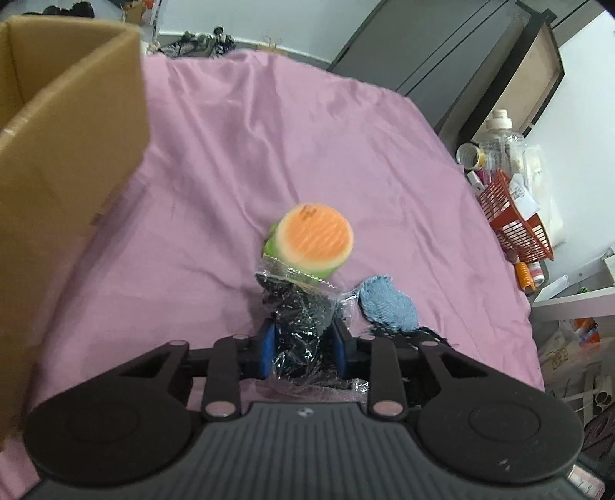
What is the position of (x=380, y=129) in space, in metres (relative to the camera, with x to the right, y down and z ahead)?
(0.100, -0.167, 0.342)

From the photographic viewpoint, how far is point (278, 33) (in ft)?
3.315

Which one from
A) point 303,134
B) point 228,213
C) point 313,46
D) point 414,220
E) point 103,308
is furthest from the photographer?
point 313,46

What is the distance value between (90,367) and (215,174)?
6.29 inches

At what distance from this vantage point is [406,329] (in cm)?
21.0

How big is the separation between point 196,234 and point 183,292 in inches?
1.65

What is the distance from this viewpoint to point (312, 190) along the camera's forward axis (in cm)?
24.4

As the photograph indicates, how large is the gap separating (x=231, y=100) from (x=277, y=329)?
219 millimetres

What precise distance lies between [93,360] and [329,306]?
5.37 inches

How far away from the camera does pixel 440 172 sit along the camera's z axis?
0.369 metres

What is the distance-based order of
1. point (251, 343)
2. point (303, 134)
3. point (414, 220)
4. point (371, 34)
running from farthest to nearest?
point (371, 34) > point (414, 220) > point (303, 134) > point (251, 343)

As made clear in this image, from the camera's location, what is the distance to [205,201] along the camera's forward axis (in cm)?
19.3

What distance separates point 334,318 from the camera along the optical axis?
0.461 feet

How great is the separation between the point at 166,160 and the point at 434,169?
0.340m

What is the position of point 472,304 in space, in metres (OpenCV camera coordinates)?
(0.197, 0.056, 0.291)

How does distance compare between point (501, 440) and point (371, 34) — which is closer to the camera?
point (501, 440)

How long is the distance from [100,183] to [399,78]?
124.1 cm

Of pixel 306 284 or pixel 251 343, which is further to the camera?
pixel 306 284

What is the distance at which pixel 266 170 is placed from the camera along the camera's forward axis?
0.221 meters

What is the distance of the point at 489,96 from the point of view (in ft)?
1.486

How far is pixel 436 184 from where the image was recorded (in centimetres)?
34.8

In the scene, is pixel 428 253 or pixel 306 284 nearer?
pixel 306 284

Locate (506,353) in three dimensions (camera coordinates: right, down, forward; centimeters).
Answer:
(26.2, 12.6, 28.7)
